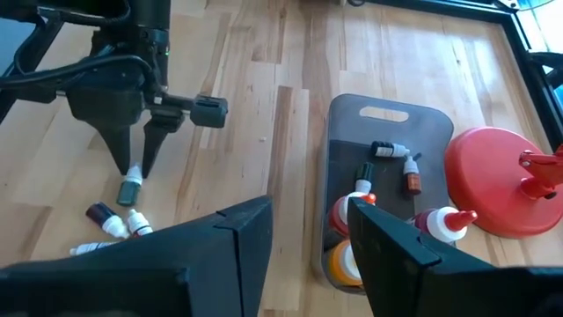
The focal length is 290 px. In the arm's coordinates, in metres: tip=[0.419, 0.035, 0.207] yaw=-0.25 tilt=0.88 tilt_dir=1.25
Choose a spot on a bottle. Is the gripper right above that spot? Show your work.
Bottle: at (444, 223)
Going straight down, the gripper lands at: (279, 280)
Offset right in the picture ≈ 0.132 m
Offset up in the picture ≈ 0.034 m
Picture right, in the arm's axes = (cos(yaw), sin(yaw)) = (cos(-0.25), sin(-0.25)) = (0.969, -0.247)
Picture up, in the arm's axes = (-sin(yaw), cos(yaw)) = (0.247, 0.969)
Move = offset right × picture right + offset up × picture up = 0.132 × (0.969, -0.247) + 0.034 × (0.247, 0.969) = (0.136, 0.000) m
Goal = tip + move = (0.419, 0.035) + (0.136, 0.000) = (0.555, 0.035) m
Distance to move = √(0.136² + 0.000²) = 0.136 m
Lined up (within 0.02 m)? 0.136 ≥ 0.02, so no
